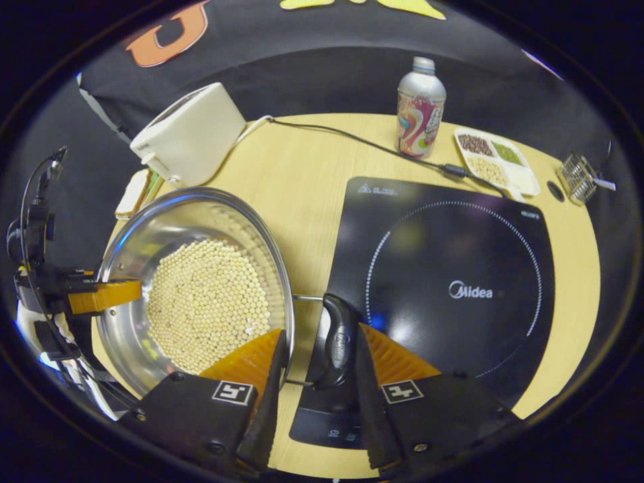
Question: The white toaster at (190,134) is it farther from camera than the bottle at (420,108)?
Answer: Yes.

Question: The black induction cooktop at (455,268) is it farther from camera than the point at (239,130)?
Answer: No.

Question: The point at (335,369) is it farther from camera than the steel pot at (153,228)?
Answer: No.

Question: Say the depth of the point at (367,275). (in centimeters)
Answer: Roughly 19.7 centimeters.

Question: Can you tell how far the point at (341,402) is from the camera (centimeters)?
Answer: Roughly 13.8 centimeters.

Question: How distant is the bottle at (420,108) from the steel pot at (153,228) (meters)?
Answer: Roughly 0.377 meters.

